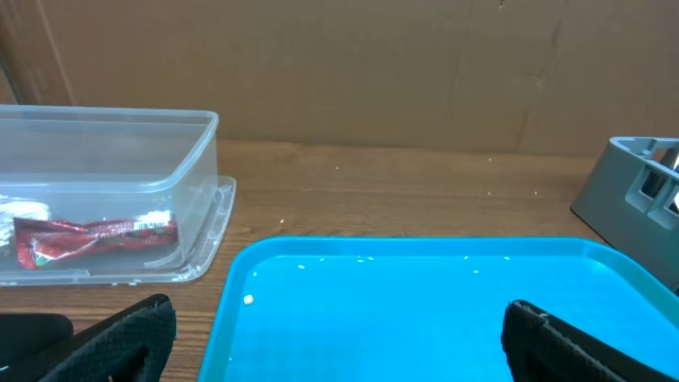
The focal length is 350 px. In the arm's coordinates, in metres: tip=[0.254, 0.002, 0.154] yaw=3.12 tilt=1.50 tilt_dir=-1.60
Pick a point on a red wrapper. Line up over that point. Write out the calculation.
Red wrapper: at (53, 240)
Going straight down, the gripper lands: below the image
Error right in the image ≈ -0.249 m
Error up in the image ≈ 0.178 m
Image right, in the arm's axes = (cos(yaw), sin(yaw)) = (cos(3.12), sin(3.12)) = (-1.000, 0.022)
Image up, in the arm's axes = (-sin(yaw), cos(yaw)) = (-0.022, -1.000)
Move = error right · image right + error up · image up = -0.249 · (-1.000, 0.022) + 0.178 · (-0.022, -1.000) = (0.245, -0.183) m
New position = tip + move = (0.254, 0.002) + (0.245, -0.183) = (0.499, -0.181) m
Length of the move = √(0.245² + (-0.183)²) = 0.306 m
Lined up to begin with (within 0.02 m)? 0.306 ≥ 0.02, so no
